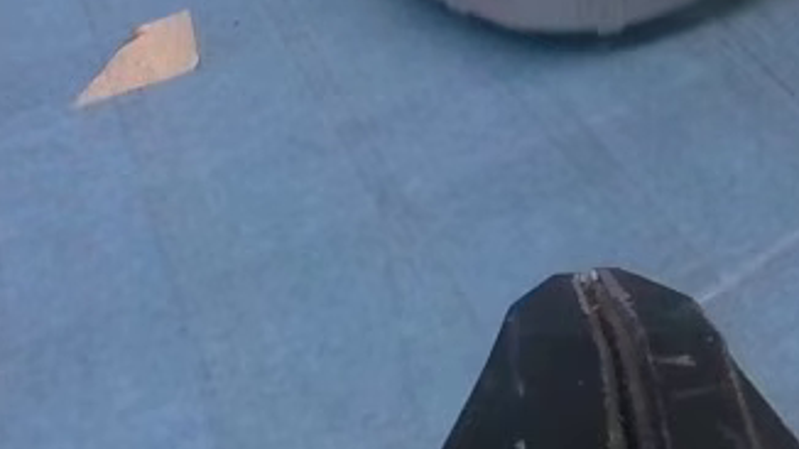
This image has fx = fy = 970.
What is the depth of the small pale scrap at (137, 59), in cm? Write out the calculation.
Physical size: about 2.5 cm
Edges: (94, 76), (197, 36)
Apparent size = sqrt((197 - 94)^2 + (76 - 36)^2) = 110 px
Distance = focal length * physical size / apparent size = 970 * 2.5 / 110 = 22.0 cm
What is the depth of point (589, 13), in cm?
20.3
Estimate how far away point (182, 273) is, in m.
0.175
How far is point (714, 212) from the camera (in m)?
0.171
